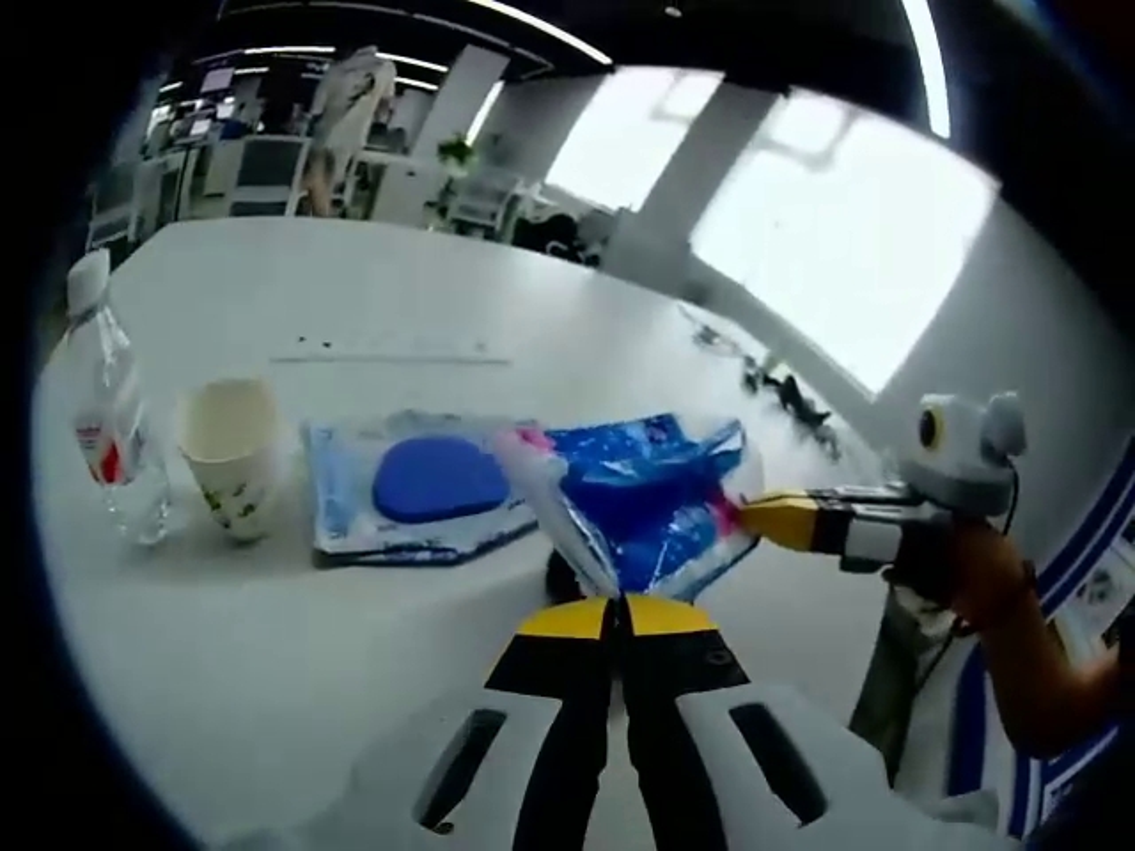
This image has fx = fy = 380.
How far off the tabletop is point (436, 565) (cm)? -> 0.0 cm
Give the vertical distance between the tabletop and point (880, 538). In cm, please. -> 17.4 cm
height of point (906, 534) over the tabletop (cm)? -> 18.6 cm
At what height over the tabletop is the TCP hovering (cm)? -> 12.5 cm
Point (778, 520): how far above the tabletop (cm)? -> 13.8 cm
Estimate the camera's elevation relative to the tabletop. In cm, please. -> 22.8 cm
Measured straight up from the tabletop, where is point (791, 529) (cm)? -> 14.1 cm
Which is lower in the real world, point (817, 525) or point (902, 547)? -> Point (817, 525)
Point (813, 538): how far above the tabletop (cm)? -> 14.7 cm
